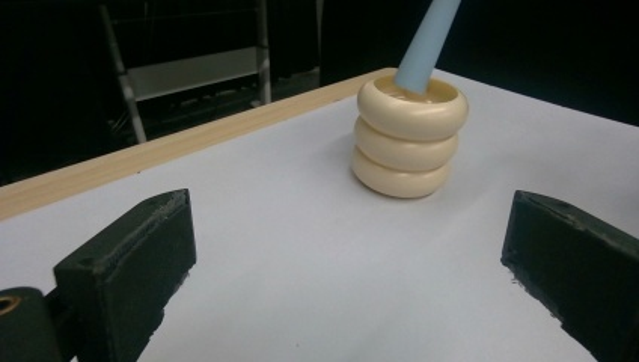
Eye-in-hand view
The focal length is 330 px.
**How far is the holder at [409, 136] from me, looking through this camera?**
284 millimetres

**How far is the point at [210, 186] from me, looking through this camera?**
331 millimetres

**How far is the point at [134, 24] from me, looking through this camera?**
1458 millimetres

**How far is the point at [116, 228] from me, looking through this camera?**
66 millimetres

